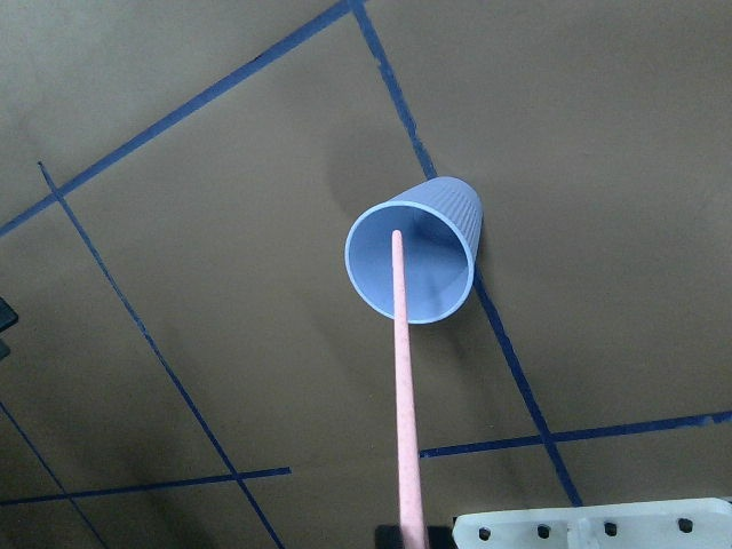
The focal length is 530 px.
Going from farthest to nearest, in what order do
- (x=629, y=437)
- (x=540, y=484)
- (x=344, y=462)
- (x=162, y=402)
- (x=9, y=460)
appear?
(x=9, y=460) → (x=162, y=402) → (x=344, y=462) → (x=540, y=484) → (x=629, y=437)

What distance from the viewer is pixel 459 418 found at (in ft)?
1.619

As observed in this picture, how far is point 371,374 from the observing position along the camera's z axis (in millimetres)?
512

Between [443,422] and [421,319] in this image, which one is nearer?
[421,319]

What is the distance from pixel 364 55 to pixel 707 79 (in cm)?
22.3

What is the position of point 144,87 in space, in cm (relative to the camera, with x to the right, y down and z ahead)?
(-19.9, -16.5, 47.2)

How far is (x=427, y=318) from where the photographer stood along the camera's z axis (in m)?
0.335

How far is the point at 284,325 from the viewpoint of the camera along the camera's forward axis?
52.8 centimetres

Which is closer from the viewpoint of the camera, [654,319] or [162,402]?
[654,319]

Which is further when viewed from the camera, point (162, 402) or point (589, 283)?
point (162, 402)

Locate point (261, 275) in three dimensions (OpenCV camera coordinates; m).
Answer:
(-0.103, 0.002, 0.511)

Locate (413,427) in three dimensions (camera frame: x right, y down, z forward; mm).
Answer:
(15, 51, 176)

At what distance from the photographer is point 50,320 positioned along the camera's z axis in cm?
68.0

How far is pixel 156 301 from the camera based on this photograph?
585mm

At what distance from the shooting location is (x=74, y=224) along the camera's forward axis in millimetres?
582

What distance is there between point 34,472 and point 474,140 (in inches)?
35.85

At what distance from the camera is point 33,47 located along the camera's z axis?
1.645 ft

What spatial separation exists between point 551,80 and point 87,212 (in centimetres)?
48.0

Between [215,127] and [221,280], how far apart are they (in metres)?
0.155

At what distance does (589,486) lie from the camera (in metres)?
0.471

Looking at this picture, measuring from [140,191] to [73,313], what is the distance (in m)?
0.229

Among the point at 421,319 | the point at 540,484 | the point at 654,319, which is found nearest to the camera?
the point at 421,319

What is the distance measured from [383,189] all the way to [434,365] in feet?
0.549
